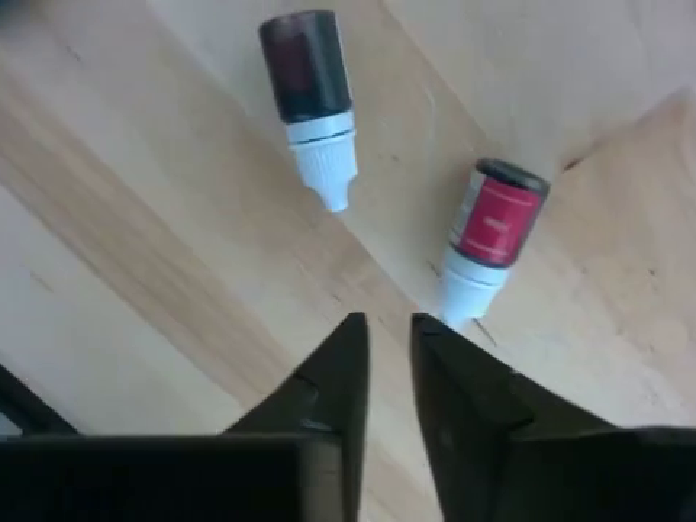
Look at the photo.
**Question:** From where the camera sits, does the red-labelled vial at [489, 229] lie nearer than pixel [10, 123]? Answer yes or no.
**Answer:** yes

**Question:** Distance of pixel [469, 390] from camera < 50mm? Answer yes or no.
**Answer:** no

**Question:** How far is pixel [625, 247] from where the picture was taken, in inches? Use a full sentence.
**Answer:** Pixel [625, 247] sits 5.1in from the camera.

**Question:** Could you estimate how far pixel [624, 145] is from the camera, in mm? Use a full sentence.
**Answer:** Pixel [624, 145] sits 119mm from the camera.

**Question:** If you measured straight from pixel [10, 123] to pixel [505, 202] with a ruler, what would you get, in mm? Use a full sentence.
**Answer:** The segment joining pixel [10, 123] and pixel [505, 202] has a length of 147mm.

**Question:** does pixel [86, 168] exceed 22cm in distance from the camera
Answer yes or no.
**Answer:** no

